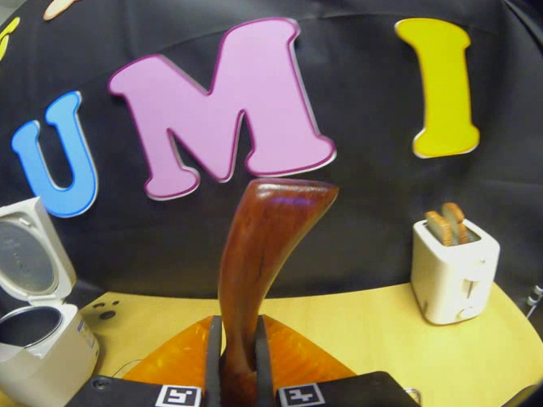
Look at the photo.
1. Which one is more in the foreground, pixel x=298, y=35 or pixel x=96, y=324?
Pixel x=298, y=35
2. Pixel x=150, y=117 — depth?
0.407 metres
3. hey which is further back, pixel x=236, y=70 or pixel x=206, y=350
Pixel x=236, y=70
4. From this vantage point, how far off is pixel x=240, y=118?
0.405 metres
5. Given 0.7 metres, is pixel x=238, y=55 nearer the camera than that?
Yes
